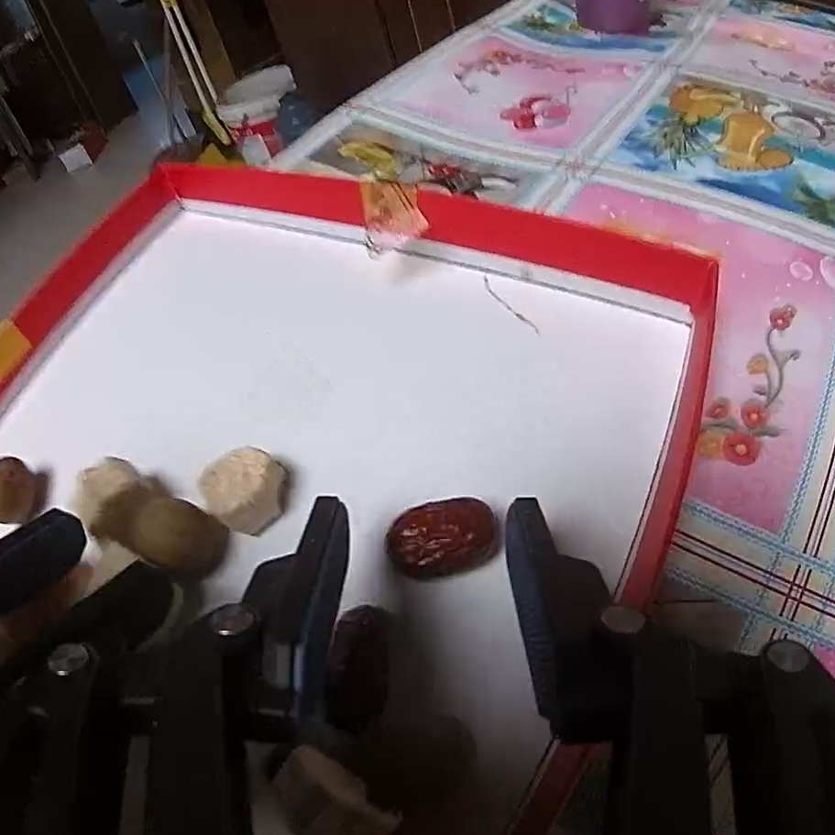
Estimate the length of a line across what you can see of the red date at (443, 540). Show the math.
Actual size ≈ 2.0 cm
Edges: (436, 500), (450, 577)
Apparent size = √((450 − 436)² + (577 − 500)²) = 78 px
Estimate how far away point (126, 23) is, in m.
3.204
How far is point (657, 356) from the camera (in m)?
0.170
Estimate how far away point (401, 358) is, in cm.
18.8
